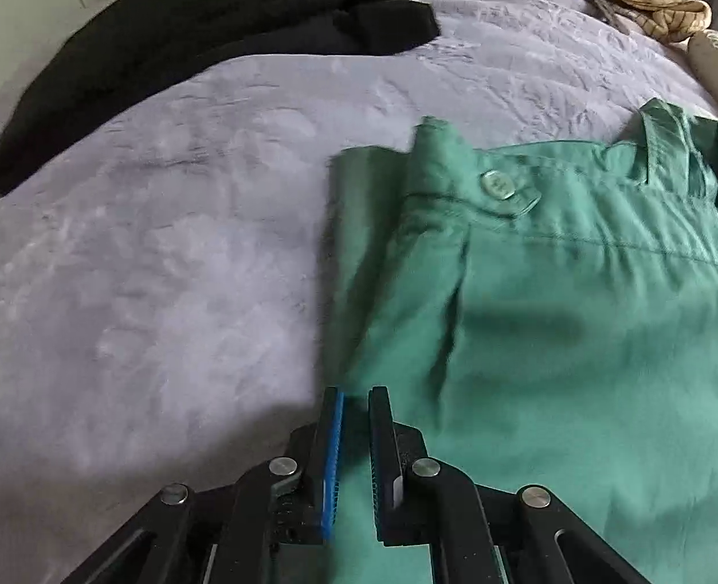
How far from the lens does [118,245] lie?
132mm

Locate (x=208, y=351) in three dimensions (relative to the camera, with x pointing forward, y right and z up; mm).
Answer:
(120, -55, -22)

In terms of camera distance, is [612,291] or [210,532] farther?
[612,291]

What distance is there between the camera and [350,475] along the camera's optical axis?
9.7cm

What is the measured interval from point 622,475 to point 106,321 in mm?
217

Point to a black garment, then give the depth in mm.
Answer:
(216, 30), 186 mm

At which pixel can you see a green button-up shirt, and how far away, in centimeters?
[583, 346], 11.0 centimeters

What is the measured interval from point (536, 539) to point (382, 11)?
278 millimetres

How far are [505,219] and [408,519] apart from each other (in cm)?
11.1

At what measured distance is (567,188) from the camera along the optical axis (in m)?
0.130

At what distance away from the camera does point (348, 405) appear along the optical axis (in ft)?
0.343

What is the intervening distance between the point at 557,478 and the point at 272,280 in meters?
0.128

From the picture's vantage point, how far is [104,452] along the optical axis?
102 mm

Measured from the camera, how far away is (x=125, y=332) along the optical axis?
119 millimetres

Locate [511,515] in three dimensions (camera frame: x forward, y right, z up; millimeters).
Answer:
(60, 33, -48)

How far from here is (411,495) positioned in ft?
0.222

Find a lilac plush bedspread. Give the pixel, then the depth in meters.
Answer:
[124, 288], 0.125 meters

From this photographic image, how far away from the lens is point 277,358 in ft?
0.398

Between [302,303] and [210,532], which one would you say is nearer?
[210,532]

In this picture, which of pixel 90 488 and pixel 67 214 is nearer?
pixel 90 488
